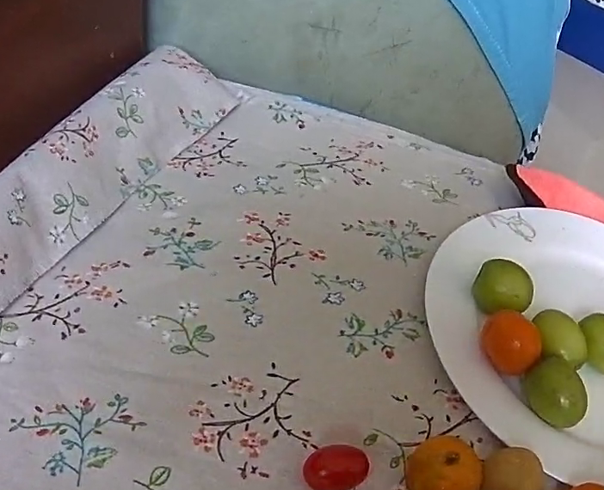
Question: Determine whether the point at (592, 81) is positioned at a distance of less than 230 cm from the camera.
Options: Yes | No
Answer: Yes

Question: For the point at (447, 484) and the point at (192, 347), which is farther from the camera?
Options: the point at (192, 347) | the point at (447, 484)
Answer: the point at (192, 347)

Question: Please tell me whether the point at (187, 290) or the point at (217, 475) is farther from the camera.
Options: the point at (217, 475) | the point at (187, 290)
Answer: the point at (187, 290)

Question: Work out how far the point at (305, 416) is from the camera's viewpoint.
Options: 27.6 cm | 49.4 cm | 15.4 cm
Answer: 27.6 cm

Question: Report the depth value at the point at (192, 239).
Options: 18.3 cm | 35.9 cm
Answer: 35.9 cm

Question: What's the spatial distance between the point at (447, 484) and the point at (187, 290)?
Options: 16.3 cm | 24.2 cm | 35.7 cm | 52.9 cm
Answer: 16.3 cm

